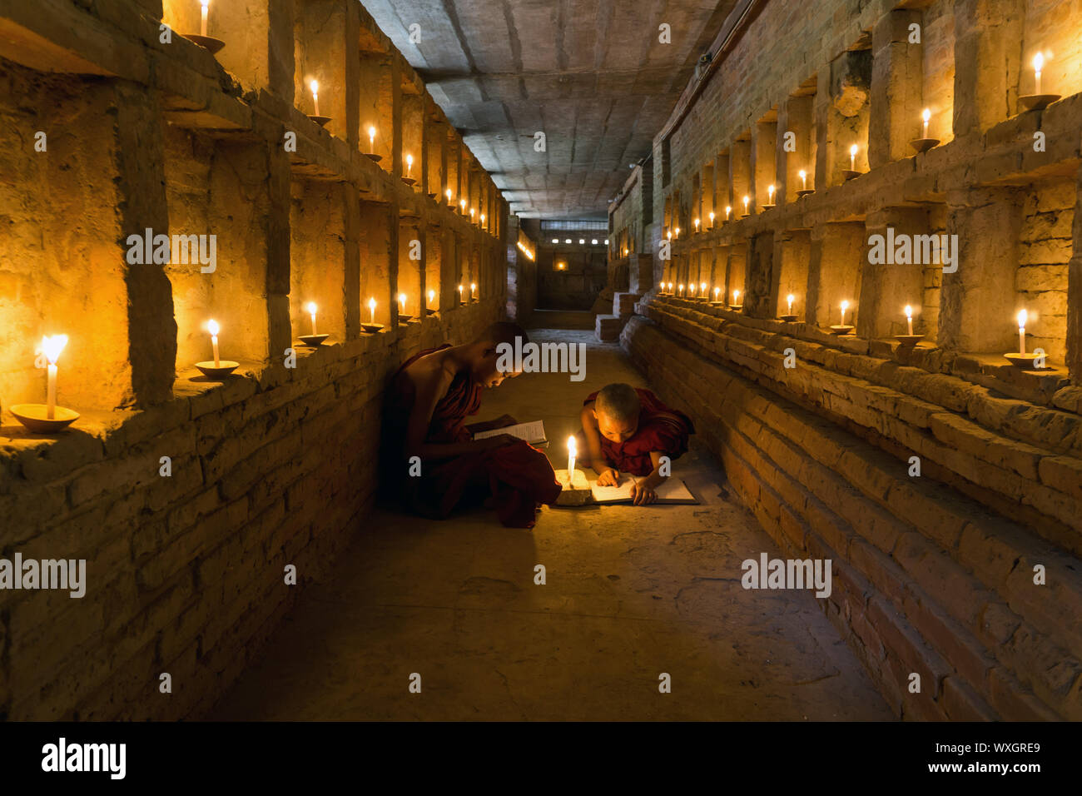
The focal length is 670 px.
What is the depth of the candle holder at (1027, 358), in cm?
351.8
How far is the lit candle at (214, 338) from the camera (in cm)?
362.5
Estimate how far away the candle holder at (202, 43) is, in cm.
332.4
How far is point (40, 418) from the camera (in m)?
2.283
